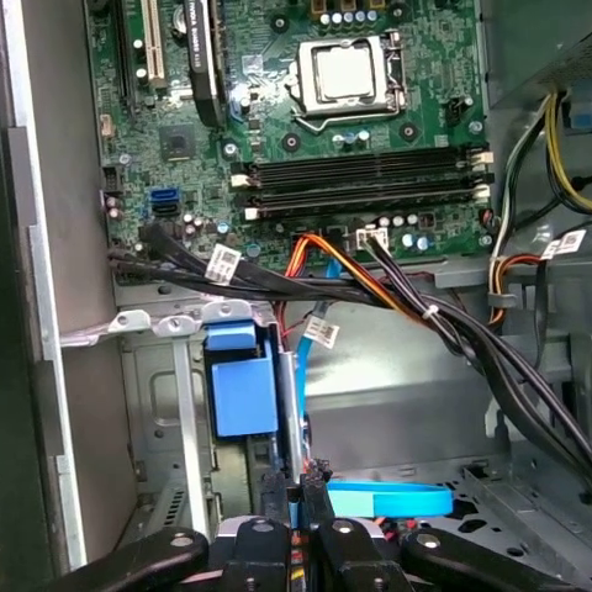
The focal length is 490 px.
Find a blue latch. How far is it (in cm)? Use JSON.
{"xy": [355, 498], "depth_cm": 19.4}
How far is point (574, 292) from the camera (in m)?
0.240
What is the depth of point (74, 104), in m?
0.265
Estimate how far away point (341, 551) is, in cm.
9.7
